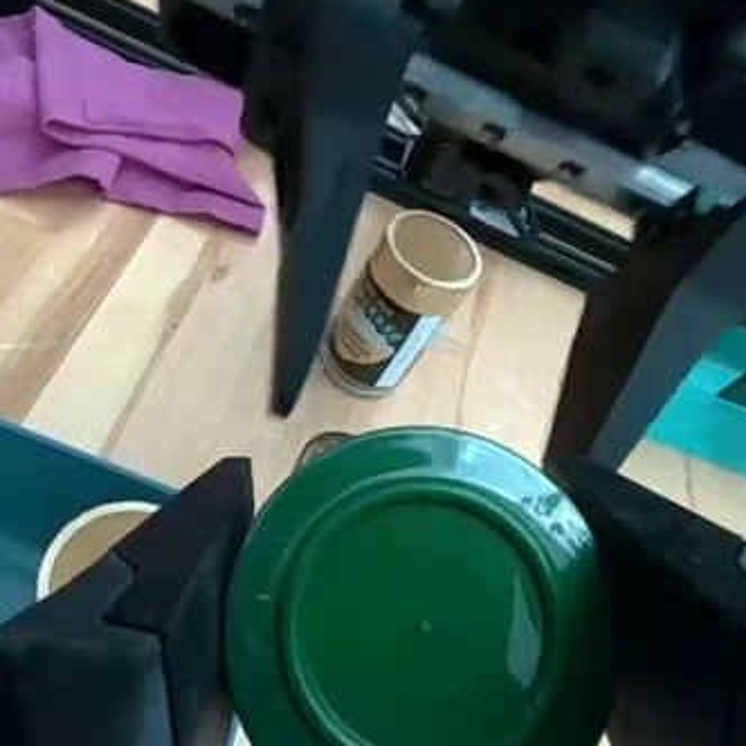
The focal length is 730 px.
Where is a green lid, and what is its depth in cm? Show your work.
Pixel: (416, 650)
Opposite edges: (229, 597), (598, 594)
Size in the image = √((598 − 229)² + (597 − 594)²) = 369 px
Real size ≈ 4.2 cm
Distance = focal length × real size / size in the image = 730 × 4.2 / 369 = 8.3 cm
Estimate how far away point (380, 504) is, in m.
0.08
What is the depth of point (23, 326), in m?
0.41
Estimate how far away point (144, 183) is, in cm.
49.6
